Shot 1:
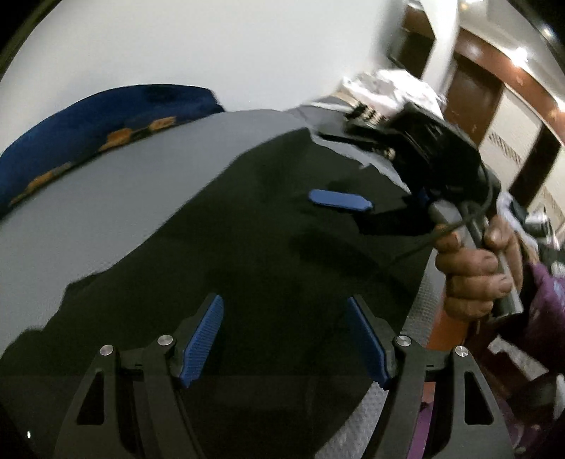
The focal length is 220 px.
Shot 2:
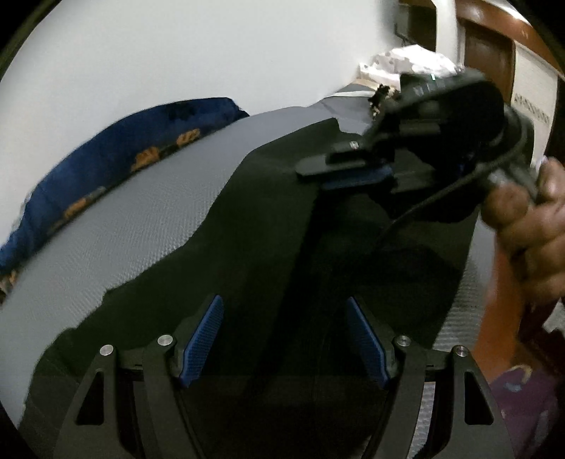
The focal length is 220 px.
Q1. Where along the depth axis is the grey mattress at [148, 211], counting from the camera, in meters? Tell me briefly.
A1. The grey mattress at [148, 211] sits about 0.276 meters away.

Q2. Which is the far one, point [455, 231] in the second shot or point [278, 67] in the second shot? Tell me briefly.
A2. It's point [278, 67] in the second shot.

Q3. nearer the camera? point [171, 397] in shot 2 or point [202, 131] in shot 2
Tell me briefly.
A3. That would be point [171, 397] in shot 2.

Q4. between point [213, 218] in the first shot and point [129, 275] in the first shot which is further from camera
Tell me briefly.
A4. Point [213, 218] in the first shot.

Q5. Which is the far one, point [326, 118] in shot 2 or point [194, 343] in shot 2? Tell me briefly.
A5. I'd go with point [326, 118] in shot 2.

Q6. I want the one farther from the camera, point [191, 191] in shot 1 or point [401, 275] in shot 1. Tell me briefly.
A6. I'd go with point [191, 191] in shot 1.

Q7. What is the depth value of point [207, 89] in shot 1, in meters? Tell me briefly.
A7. Roughly 0.417 meters from the viewpoint.

